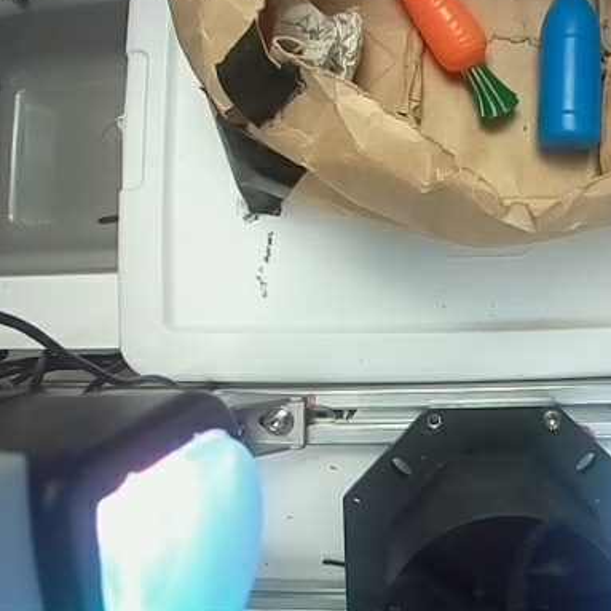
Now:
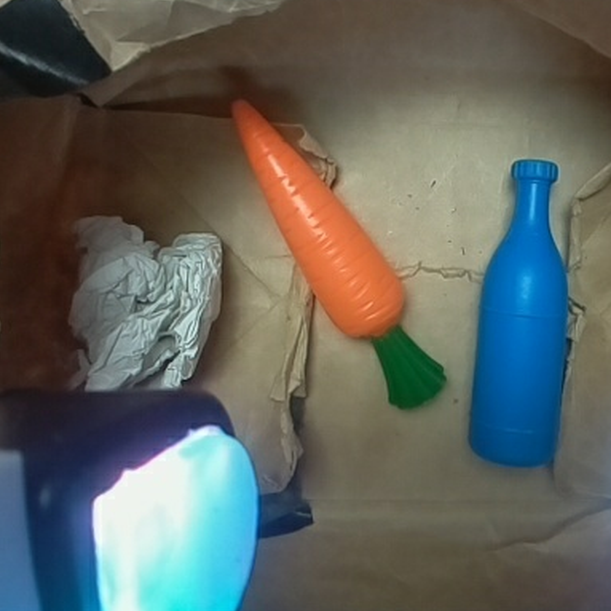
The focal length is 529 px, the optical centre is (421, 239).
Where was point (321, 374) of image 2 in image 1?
[429, 107]
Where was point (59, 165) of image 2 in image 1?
out of view
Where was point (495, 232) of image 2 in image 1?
[545, 10]
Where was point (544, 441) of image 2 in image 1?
[592, 125]
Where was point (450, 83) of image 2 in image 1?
out of view
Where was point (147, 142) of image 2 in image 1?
out of view
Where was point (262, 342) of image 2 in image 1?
[387, 87]
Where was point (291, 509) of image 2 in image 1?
hidden
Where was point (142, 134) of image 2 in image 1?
out of view
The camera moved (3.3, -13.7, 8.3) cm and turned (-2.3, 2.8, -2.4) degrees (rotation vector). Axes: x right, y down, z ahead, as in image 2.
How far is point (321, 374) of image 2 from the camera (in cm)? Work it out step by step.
Match in image 1: (429, 107)
Lens distortion: small
Without the rotation = (429, 107) rotated by (2.3, -2.8, 2.4) degrees = (409, 84)
Parallax in y = 84 - 374 = -290 px
Pixels from centre = 84 - 239 = -155 px
Depth = (focal length · move down - pixels from centre · move ahead) / parallax = (529 · (-13.7) - (-155) · 8.3) / (-290) = (-7247.3 - (-1286.5)) / (-290) = -5960.8 / (-290) = 20.6 cm
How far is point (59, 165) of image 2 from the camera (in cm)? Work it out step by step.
Match in image 1: out of view, so can't triangulate
Estimated depth ≈ 18.9 cm
